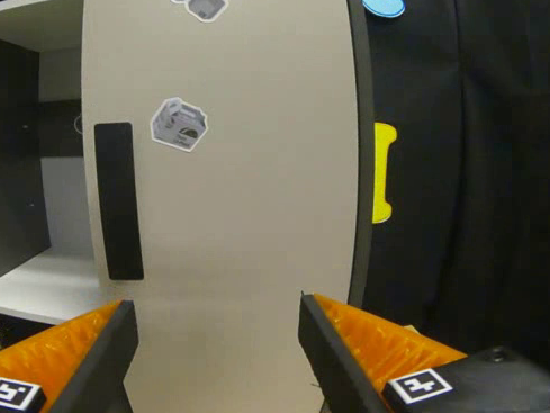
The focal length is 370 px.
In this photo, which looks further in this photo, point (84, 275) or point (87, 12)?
point (84, 275)

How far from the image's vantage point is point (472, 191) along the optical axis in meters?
1.019

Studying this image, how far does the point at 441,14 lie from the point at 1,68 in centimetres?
121.5

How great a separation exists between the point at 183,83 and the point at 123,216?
146 millimetres

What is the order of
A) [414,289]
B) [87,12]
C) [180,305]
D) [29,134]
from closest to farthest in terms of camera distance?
1. [87,12]
2. [180,305]
3. [29,134]
4. [414,289]

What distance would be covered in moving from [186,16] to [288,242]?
0.869ft

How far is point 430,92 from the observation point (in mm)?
979

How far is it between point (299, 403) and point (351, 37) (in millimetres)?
505

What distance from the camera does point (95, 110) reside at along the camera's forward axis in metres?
0.295

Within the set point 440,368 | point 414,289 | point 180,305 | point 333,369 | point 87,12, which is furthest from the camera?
point 414,289

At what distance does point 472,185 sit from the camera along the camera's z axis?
3.338 feet

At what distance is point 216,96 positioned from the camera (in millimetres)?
306

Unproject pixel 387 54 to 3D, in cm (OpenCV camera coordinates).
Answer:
(34.7, -47.7, 93.0)

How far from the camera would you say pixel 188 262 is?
34.5 cm

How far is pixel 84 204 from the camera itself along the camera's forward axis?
2.095ft

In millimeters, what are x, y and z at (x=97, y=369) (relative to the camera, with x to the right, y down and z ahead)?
(-54, 65, 99)

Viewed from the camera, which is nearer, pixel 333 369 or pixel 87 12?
pixel 333 369

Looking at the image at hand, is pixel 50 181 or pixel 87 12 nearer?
pixel 87 12

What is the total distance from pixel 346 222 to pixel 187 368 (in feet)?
0.868

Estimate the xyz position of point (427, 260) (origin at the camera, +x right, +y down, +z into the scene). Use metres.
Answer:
(0.513, 0.220, 1.127)

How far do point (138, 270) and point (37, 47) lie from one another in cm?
53.0

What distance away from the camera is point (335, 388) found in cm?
10.5

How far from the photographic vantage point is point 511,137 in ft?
2.814
